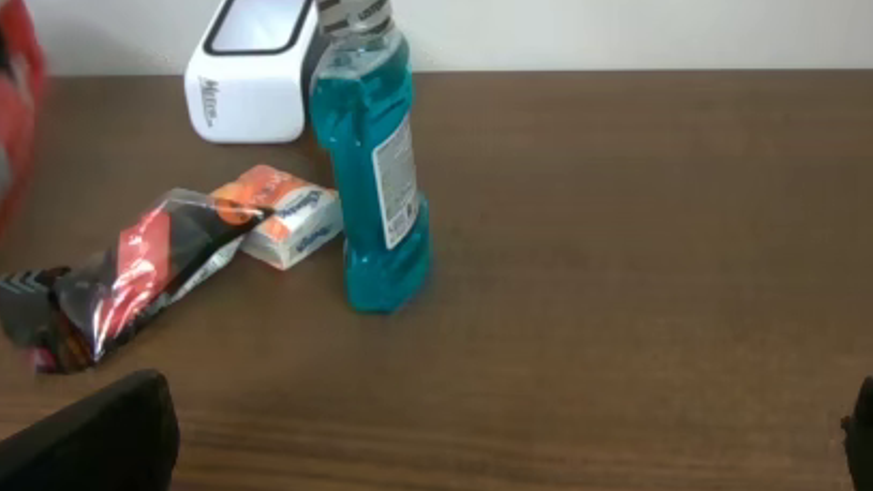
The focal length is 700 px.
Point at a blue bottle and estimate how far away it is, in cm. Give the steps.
Location: (359, 91)
Edge pixels: (317, 137), (409, 126)
Span in pixels = sqrt((409 - 317)^2 + (137 - 126)^2) = 93 px
Actual span: about 4.1 cm
Depth = focal length * actual span / span in pixels = 700 * 4.1 / 93 = 30.9 cm
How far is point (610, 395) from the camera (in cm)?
30.6
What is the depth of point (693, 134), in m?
0.52
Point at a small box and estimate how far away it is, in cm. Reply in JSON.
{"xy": [303, 228], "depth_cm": 39.0}
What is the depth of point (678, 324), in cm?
34.3
